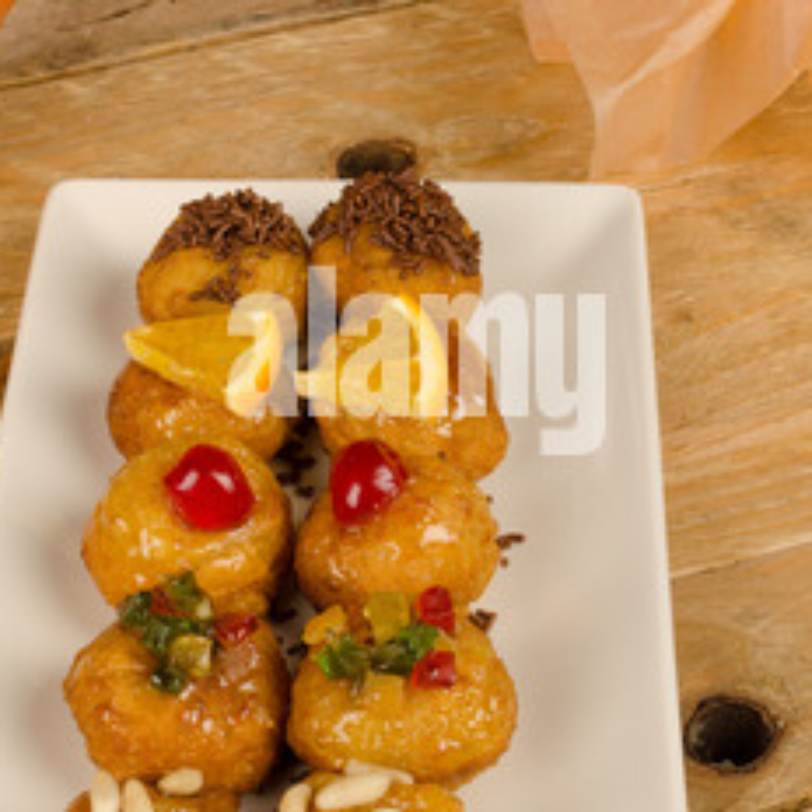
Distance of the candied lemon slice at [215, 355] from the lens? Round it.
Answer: 26 inches
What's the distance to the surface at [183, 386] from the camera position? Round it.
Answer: 26 inches
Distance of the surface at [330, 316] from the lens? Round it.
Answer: 27 inches
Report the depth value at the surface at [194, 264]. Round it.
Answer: 26 inches
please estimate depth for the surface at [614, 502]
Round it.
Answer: 25 inches
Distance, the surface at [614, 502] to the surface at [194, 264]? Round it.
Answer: 4 inches
